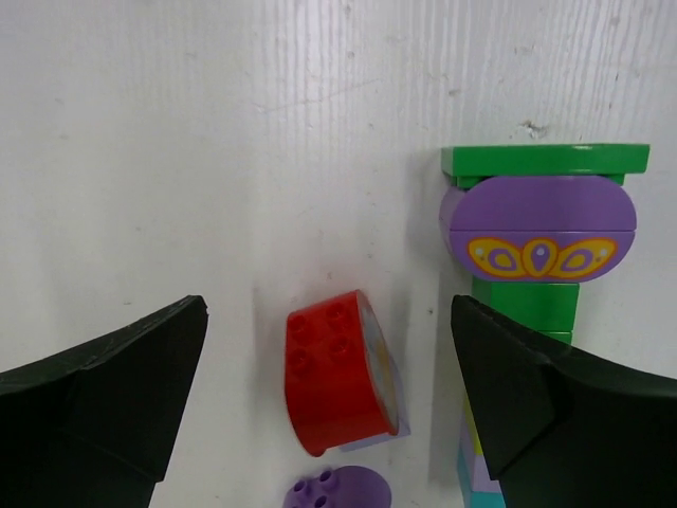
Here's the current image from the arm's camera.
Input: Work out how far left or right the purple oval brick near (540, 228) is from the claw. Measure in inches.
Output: right by 2.9 in
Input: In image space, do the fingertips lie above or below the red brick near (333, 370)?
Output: above
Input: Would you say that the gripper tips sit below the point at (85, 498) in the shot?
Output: no
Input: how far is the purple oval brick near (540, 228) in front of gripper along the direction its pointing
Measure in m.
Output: about 0.017 m
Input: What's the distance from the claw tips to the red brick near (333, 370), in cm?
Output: about 2.3 cm
